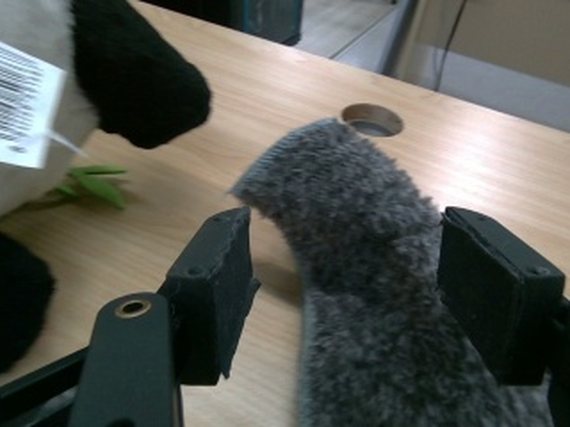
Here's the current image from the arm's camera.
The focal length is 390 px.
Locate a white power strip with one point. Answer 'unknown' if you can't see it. unknown
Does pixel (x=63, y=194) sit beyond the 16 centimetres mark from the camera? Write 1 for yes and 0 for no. 1
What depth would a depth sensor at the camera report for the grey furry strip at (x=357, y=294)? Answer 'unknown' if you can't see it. 15.4 centimetres
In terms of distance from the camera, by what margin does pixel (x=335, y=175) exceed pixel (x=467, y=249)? 6.5 centimetres
